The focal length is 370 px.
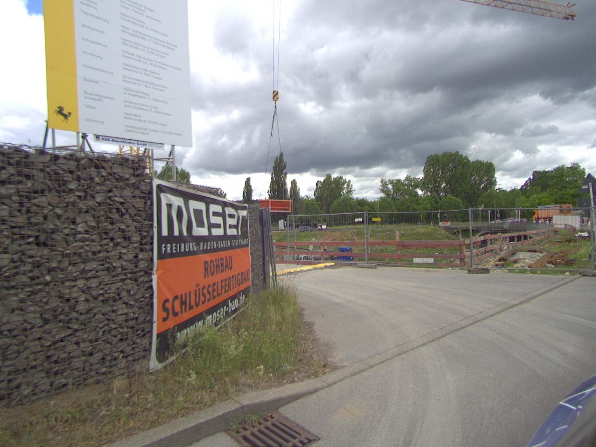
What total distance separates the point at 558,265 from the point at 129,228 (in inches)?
563

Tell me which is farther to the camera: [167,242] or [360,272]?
[360,272]

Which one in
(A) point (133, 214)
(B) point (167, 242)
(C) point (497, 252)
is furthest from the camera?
(C) point (497, 252)

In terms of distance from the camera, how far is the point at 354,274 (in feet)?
38.0

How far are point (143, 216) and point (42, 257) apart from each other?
862 millimetres

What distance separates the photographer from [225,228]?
17.4ft

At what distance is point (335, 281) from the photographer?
1034 cm

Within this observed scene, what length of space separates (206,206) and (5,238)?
231 centimetres

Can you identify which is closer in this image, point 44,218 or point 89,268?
point 44,218

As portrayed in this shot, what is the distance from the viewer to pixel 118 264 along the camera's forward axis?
3138 mm

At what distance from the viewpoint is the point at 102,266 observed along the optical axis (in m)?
3.05

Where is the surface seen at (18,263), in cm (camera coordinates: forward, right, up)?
(264, -209, -29)

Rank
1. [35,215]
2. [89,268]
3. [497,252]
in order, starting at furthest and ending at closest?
[497,252]
[89,268]
[35,215]

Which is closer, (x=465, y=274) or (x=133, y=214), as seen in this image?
(x=133, y=214)

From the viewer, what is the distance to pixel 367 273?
38.3 feet

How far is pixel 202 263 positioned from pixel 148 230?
1104 mm

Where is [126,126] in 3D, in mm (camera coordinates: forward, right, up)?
(7204, -3452, 1871)

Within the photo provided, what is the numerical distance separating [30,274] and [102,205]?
739 mm

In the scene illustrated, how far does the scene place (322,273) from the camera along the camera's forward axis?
38.9 feet

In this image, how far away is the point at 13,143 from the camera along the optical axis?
2635 millimetres

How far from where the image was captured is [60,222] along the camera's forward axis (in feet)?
9.33

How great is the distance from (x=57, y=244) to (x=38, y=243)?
0.43 ft

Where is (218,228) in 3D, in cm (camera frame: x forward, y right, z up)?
(500, -109, -7)
